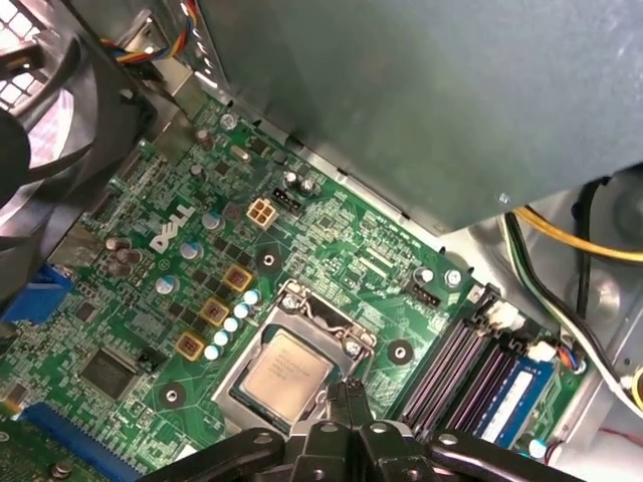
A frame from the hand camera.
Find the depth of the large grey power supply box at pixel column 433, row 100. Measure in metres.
0.11 m.

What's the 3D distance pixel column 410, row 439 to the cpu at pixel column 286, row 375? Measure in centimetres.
8 cm.

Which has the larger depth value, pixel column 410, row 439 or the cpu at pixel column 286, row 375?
The cpu at pixel column 286, row 375.

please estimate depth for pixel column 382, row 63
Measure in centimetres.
11 cm.

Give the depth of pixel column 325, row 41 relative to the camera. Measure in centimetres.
11 cm.

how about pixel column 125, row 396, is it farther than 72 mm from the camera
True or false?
True.

